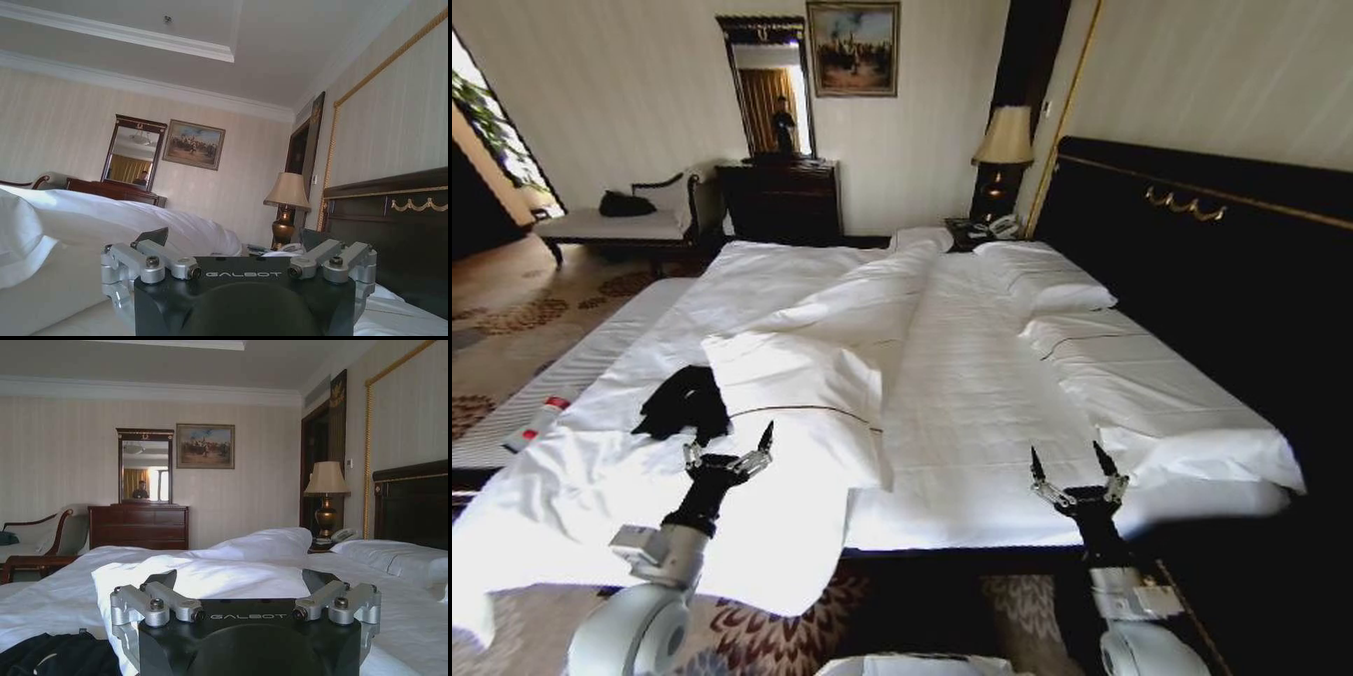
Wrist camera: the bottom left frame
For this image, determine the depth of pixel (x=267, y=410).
Looks like 377 centimeters.
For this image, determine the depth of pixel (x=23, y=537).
Looks like 339 centimeters.
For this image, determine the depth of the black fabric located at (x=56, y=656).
Looks like 47 centimeters.
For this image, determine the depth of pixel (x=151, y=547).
Looks like 324 centimeters.
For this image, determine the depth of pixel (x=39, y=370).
Looks like 320 centimeters.
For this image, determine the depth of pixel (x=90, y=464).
Looks like 356 centimeters.
